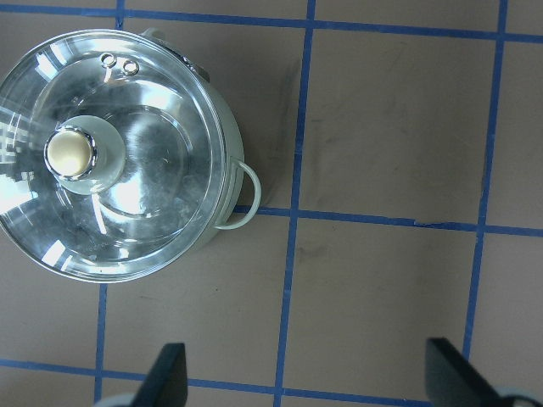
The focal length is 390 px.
Query: Which horizontal side of the robot's hand does the pot handle occupy in the photo?
A. right
B. left
Result: B
Query: Considering only down and up in the image, which one brings the gripper closer to the lid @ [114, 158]?
A. up
B. down
Result: A
Query: What direction should the gripper shift laterally to get closer to the lid?
A. right
B. left
Result: B
